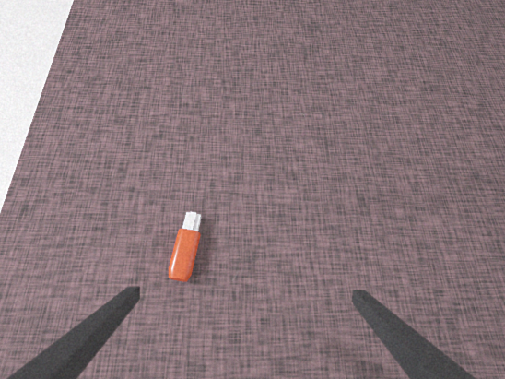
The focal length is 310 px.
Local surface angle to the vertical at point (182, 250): 89 deg
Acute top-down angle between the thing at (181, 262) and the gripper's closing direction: 82 deg
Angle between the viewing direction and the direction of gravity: 27 deg
